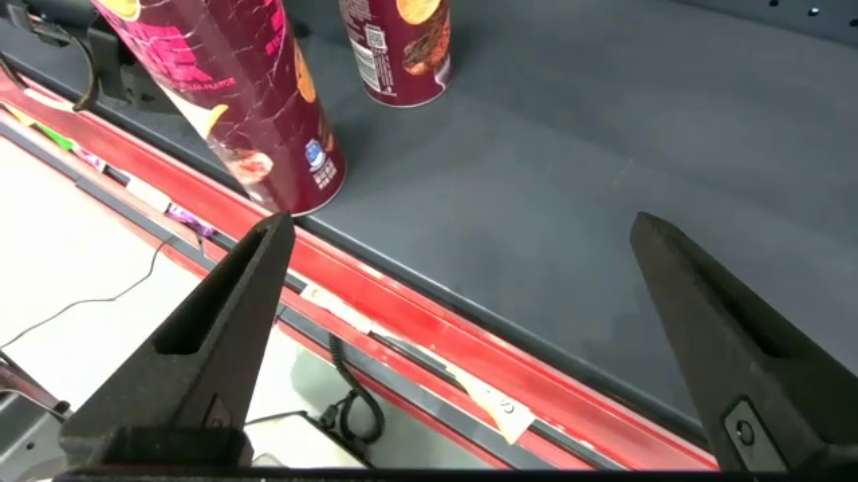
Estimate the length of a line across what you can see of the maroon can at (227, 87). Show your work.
Actual size ≈ 5.6 cm
Edge pixels: (188, 119), (293, 35)
Size in the image = √((293 - 188)² + (119 - 35)²) = 134 px
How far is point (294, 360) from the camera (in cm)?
116.1
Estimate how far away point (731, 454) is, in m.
0.082
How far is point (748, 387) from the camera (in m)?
0.077
